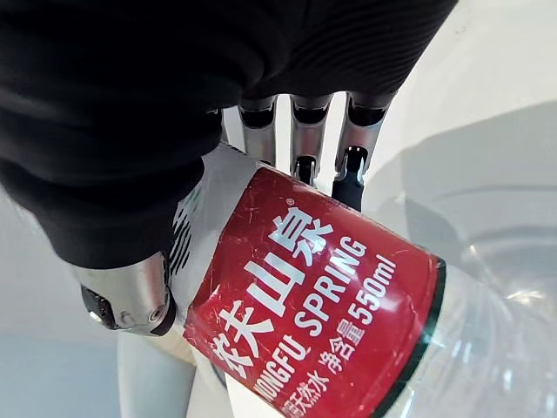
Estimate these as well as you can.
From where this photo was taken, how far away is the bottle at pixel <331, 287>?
Maybe 7.5 cm.

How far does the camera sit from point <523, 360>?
The depth is 6.9 cm.

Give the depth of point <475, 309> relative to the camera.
Roughly 7.2 cm.

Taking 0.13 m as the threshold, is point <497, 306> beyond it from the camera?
no

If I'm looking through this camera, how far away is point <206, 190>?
Depth: 8.8 cm.

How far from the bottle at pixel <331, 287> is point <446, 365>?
They're about 3.6 cm apart.

